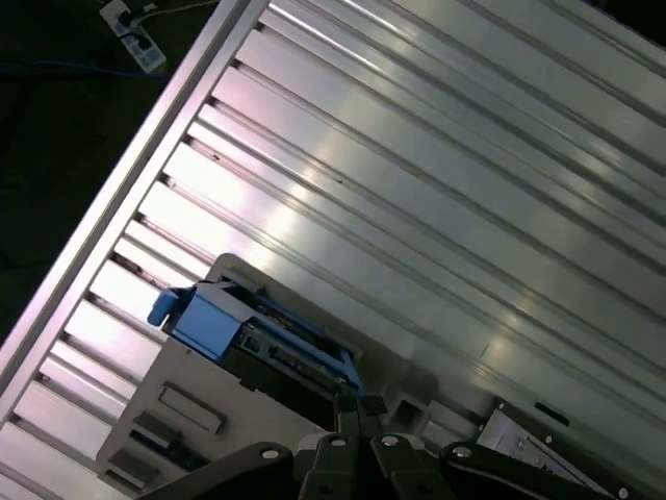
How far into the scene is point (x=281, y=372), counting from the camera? 20.1cm
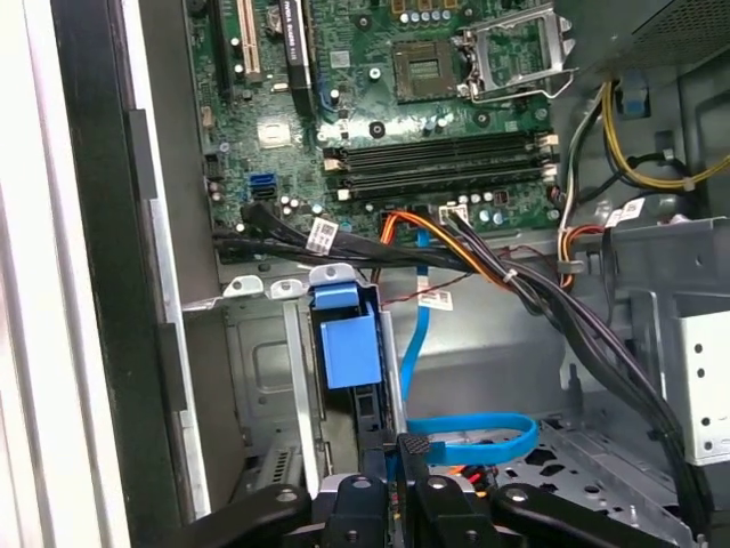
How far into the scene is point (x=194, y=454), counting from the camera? 16.4cm
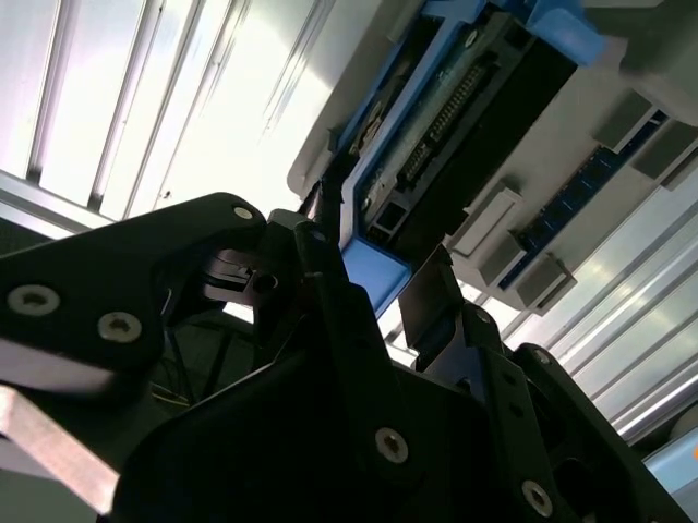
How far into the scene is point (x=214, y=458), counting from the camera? 6.0cm
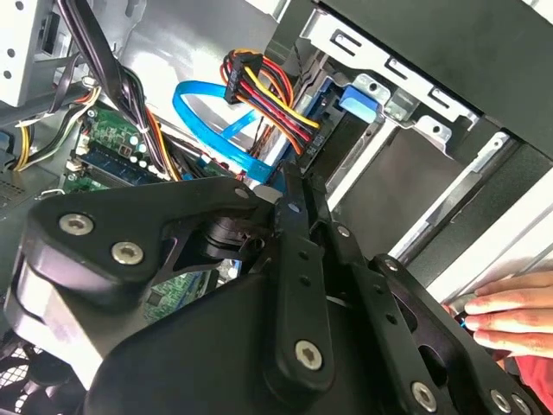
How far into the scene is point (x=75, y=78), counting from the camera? 25.8cm
